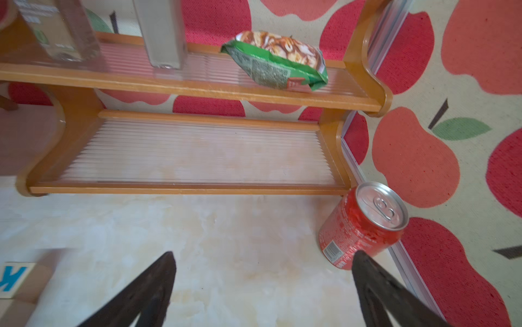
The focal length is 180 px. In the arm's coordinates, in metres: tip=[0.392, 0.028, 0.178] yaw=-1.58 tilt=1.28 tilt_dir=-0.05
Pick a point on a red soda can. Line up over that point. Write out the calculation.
Red soda can: pixel (358, 226)
Going straight down, the gripper lands at: (243, 321)
Error right in the image ≈ 0.113 m
Error up in the image ≈ 0.063 m
Image right, in the arm's axes = (cos(yaw), sin(yaw)) = (cos(-1.58), sin(-1.58)) = (-0.009, -1.000)
Image up, in the arm's axes = (-sin(yaw), cos(yaw)) = (1.000, -0.009)
Move = error right × image right + error up × image up = 0.113 × (-0.009, -1.000) + 0.063 × (1.000, -0.009) = (0.062, -0.114) m
New position = tip + move = (0.392, 0.028) + (0.062, -0.114) = (0.454, -0.086) m
Distance to move = √(0.062² + (-0.114)²) = 0.130 m
Lined up before the move (within 0.02 m)? 0.130 ≥ 0.02, so no
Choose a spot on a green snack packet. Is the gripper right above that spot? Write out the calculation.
Green snack packet: pixel (276, 65)
Going straight down, the gripper lands at: (243, 321)
Error right in the image ≈ 0.012 m
Error up in the image ≈ 0.176 m
Image right, in the arm's axes = (cos(yaw), sin(yaw)) = (cos(-1.58), sin(-1.58)) = (-0.009, -1.000)
Image up, in the arm's axes = (-sin(yaw), cos(yaw)) = (1.000, -0.009)
Move = error right × image right + error up × image up = 0.012 × (-0.009, -1.000) + 0.176 × (1.000, -0.009) = (0.176, -0.014) m
New position = tip + move = (0.392, 0.028) + (0.176, -0.014) = (0.568, 0.014) m
Distance to move = √(0.176² + (-0.014)²) = 0.177 m
Lined up (within 0.02 m)? 0.177 ≥ 0.02, so no
